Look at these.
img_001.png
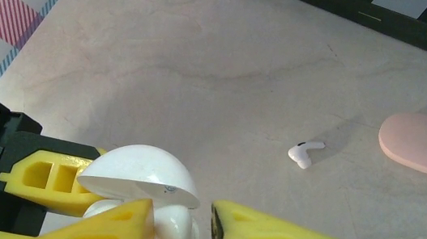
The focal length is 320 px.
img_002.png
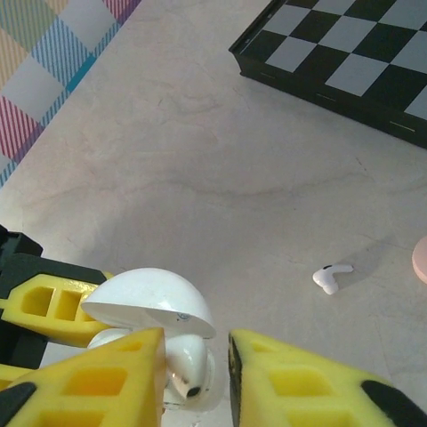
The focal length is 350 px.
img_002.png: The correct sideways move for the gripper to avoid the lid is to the right.
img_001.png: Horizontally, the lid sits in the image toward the left.
